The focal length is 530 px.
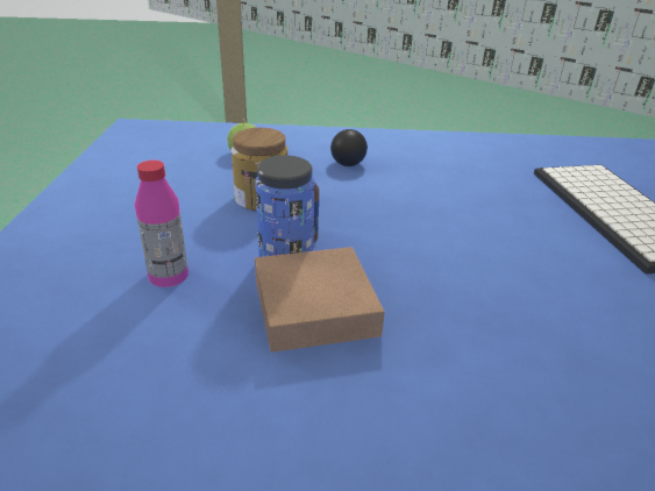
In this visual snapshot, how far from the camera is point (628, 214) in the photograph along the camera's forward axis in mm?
812

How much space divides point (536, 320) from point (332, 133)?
2.016ft

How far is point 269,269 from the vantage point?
2.070 ft

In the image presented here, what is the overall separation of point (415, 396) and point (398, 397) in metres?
0.018

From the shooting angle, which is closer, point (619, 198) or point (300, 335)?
point (300, 335)

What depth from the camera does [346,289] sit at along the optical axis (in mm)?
604

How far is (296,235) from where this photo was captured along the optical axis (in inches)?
25.60

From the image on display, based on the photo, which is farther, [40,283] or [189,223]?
[189,223]

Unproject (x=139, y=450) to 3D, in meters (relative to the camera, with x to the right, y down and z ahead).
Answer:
(-0.167, 0.182, 0.465)

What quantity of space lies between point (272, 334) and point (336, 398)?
0.308ft

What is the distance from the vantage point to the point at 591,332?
2.019 feet

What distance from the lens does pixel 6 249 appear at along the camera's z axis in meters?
0.712

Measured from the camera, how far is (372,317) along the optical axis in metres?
0.575

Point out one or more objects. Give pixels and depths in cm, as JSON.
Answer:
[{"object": "box", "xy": [317, 299], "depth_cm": 58.7}, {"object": "ball", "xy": [349, 148], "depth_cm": 91.8}, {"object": "bottle", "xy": [159, 226], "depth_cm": 60.7}, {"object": "keyboard", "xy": [620, 215], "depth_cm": 81.1}]

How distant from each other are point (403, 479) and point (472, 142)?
2.553 ft

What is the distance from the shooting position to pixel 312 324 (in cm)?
56.0

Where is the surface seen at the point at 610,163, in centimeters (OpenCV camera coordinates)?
(53.1, -15.4, 100.7)

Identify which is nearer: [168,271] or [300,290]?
[300,290]
